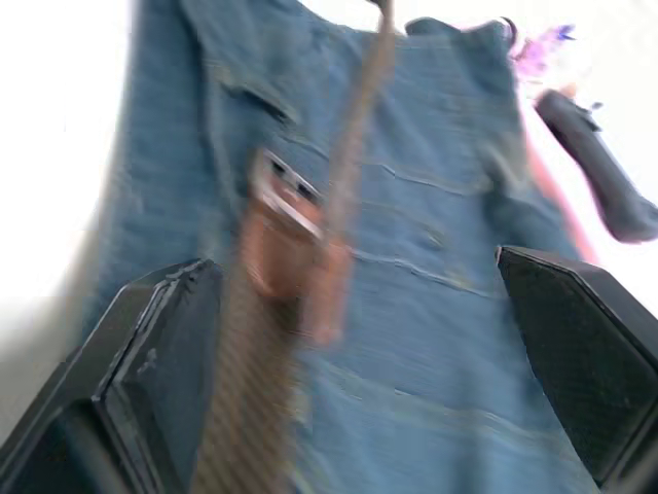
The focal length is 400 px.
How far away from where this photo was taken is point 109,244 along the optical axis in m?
0.142

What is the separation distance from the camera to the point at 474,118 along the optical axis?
35.2 cm

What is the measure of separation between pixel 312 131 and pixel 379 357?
0.429 ft

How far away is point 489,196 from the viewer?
31.2 centimetres

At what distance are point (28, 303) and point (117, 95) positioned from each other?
101 millimetres

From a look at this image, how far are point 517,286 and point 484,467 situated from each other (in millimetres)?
141

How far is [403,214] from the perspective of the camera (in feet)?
0.820

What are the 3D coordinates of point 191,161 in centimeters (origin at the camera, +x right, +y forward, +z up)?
(-5.8, 17.1, 3.4)

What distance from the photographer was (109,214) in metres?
0.148

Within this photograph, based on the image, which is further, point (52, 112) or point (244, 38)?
point (244, 38)

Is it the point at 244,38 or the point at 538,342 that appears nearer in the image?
the point at 538,342

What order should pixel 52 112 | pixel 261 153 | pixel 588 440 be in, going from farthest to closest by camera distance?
1. pixel 261 153
2. pixel 52 112
3. pixel 588 440

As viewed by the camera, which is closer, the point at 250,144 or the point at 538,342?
the point at 538,342

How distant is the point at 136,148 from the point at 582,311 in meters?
0.161

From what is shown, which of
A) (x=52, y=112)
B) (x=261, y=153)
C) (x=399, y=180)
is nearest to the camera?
(x=52, y=112)

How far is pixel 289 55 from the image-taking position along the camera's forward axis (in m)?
0.257

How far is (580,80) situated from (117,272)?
653mm

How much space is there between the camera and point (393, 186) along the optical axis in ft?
0.848

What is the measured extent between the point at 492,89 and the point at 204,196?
31.1 cm

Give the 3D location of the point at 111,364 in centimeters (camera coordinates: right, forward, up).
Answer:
(-3.1, 5.8, -1.8)

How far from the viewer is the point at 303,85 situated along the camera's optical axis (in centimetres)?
25.1

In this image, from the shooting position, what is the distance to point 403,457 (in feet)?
0.556

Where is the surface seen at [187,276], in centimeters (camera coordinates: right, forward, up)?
(-2.8, 7.9, -0.7)
